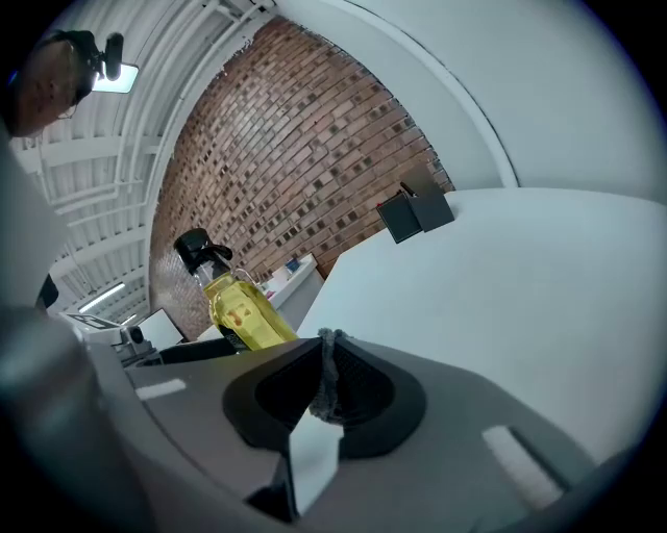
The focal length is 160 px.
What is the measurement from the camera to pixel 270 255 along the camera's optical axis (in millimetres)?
1012

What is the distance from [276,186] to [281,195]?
0.191ft

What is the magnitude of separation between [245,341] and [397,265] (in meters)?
0.294

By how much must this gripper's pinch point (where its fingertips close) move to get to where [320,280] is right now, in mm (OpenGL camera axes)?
(-53, -67, -804)

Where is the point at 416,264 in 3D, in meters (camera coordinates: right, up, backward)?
(0.158, -0.009, -0.269)

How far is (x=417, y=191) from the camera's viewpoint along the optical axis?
36.0cm

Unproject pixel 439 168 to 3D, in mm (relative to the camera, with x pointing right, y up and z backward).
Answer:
(493, 419, -572)

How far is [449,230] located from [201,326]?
116.07 inches

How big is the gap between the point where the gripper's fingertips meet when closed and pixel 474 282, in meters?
0.185

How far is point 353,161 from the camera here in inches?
26.52

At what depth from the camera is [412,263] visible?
27.9 centimetres

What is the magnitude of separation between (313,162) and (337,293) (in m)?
0.680

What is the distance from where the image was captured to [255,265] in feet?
3.562

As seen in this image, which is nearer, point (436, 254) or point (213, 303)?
point (213, 303)

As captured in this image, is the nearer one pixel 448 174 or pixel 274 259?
pixel 448 174

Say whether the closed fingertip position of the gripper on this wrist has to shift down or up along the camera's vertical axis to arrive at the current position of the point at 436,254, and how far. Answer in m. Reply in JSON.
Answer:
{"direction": "up", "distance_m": 0.063}

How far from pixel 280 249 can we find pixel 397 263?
801mm

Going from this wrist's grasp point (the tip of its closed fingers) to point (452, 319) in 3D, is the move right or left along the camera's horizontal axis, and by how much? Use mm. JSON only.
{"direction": "right", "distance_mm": 135}

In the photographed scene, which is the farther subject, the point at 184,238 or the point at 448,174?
the point at 448,174

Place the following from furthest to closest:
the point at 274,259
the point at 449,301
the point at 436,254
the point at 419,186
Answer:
1. the point at 274,259
2. the point at 419,186
3. the point at 436,254
4. the point at 449,301

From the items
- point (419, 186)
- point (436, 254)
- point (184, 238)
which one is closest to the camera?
point (184, 238)

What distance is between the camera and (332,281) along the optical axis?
47.8 cm

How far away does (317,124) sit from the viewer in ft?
2.096

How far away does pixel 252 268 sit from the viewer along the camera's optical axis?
1102 mm

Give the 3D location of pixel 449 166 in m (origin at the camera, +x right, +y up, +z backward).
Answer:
(0.501, 0.397, -0.510)

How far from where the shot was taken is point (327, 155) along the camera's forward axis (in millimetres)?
692

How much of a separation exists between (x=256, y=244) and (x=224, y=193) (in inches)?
17.26
